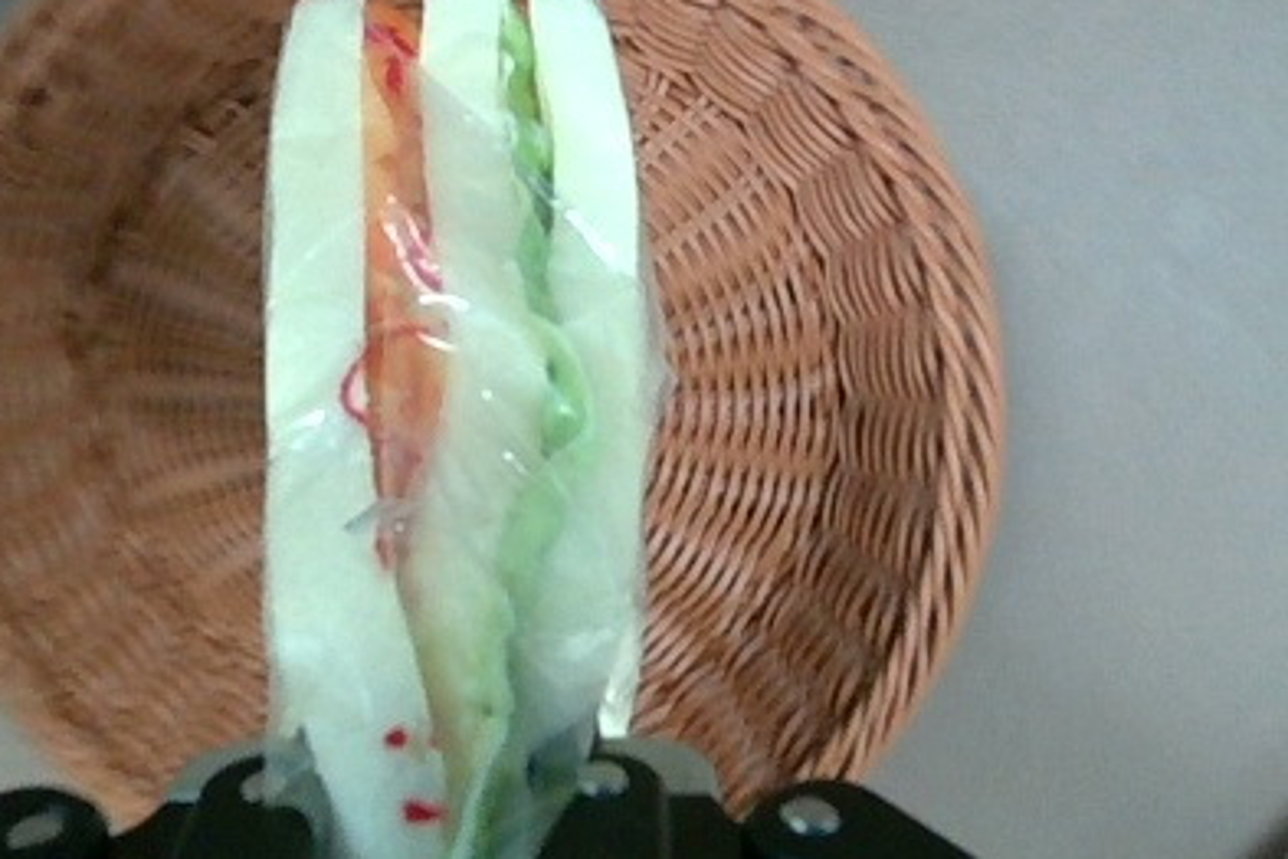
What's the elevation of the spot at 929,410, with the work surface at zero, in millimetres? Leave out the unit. 45
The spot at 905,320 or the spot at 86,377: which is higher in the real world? spot at 905,320
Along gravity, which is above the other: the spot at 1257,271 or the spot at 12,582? spot at 12,582
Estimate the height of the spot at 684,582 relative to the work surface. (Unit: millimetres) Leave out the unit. 16
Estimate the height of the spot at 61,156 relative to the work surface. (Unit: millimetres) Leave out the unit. 36
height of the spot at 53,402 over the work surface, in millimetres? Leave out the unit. 25
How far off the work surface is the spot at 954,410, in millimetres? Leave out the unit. 54
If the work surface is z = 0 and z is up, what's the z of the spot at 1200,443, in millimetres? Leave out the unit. 0
